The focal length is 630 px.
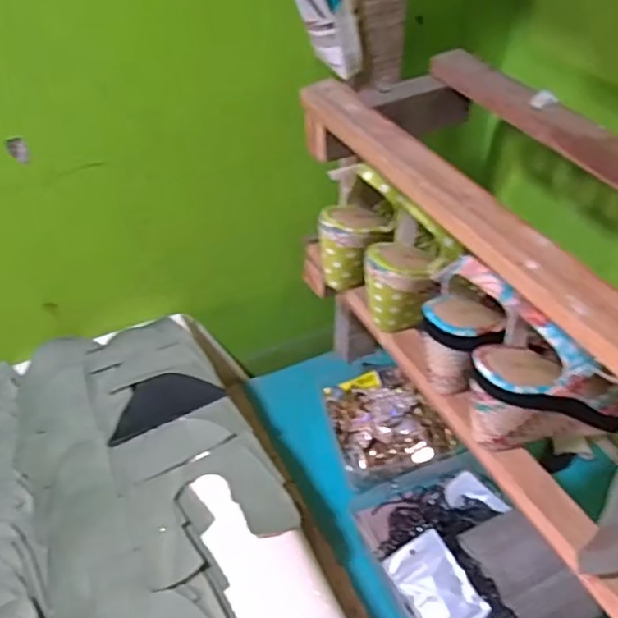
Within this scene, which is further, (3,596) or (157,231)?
(157,231)

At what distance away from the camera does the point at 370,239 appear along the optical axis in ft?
2.236

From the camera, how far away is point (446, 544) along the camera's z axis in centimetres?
67.0

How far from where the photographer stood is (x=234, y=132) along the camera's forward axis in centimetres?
76.8

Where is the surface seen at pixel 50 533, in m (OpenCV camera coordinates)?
(-0.257, 0.223, 0.614)

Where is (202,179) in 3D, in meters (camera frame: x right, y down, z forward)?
(-0.131, -0.158, 0.783)

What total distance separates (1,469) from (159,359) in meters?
0.214

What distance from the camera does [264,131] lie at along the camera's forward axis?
772 mm

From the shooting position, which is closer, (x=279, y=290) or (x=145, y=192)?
(x=145, y=192)

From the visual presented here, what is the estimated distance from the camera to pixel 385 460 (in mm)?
783

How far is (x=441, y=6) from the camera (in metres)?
0.787

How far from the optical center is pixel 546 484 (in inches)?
20.79

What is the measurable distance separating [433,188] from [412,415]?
0.367 metres

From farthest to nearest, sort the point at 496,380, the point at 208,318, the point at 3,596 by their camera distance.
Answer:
1. the point at 208,318
2. the point at 3,596
3. the point at 496,380

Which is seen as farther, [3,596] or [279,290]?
[279,290]

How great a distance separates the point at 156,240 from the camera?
2.626 feet

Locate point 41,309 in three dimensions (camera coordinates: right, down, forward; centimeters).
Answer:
(-33.0, 0.0, 77.7)

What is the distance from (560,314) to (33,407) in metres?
0.598

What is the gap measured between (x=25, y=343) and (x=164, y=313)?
17.7cm

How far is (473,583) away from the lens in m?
0.643

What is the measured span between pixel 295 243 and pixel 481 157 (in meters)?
0.312

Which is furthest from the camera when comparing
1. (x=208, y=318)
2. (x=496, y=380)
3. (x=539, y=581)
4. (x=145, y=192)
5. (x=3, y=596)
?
(x=208, y=318)

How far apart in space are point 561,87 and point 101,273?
1.996 ft
